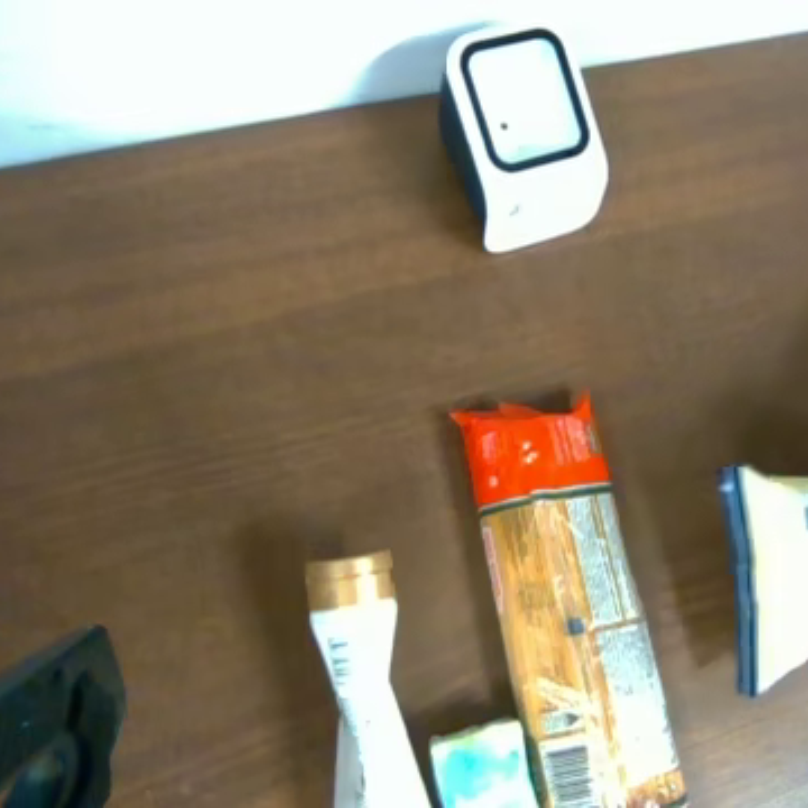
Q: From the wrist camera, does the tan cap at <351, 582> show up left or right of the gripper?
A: left
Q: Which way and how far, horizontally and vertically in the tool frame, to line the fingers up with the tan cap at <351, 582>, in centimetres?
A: left by 7.2 cm, down by 18.4 cm
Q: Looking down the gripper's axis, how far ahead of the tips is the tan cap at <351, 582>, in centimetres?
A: 23.7 cm
